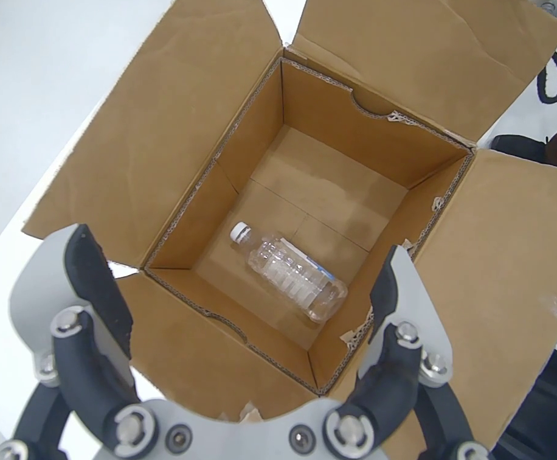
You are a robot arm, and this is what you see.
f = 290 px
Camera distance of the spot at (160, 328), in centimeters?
23.4 cm

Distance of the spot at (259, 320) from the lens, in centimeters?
43.5 cm

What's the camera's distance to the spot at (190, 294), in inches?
13.0 in

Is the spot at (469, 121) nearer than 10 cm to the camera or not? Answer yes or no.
no

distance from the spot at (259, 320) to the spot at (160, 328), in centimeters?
22.0 cm

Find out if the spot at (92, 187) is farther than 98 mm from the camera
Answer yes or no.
yes

